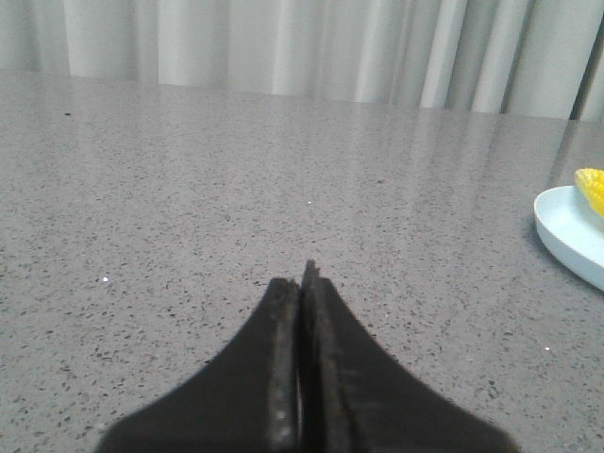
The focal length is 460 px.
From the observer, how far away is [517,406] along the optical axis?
0.653 feet

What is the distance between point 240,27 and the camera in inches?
27.53

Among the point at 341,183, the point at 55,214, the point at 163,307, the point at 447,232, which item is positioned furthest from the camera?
the point at 341,183

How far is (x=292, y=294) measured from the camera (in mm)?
108

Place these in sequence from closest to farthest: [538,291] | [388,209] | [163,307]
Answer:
[163,307] < [538,291] < [388,209]

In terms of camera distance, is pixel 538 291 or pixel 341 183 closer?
pixel 538 291

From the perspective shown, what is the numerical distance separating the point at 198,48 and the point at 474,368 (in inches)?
24.54

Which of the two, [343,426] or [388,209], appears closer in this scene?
[343,426]

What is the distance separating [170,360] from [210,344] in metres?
0.019

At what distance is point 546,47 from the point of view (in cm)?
72.0

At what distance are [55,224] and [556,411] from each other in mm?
296

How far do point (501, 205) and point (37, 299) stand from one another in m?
0.347

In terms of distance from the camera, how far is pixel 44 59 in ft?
2.388

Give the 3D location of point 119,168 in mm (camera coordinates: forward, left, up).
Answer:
(395, 156, 32)

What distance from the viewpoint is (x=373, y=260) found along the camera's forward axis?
0.296m

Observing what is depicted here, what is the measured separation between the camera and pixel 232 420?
60 mm

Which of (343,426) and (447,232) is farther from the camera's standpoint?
(447,232)

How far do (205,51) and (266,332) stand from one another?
68.5cm

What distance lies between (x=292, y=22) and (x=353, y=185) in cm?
37.6

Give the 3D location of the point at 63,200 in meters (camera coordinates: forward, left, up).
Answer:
(0.332, 0.170, 0.004)

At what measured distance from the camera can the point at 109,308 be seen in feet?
0.760

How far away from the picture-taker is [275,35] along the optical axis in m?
0.691

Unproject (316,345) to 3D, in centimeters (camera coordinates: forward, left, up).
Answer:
(9.1, -0.3, -2.7)
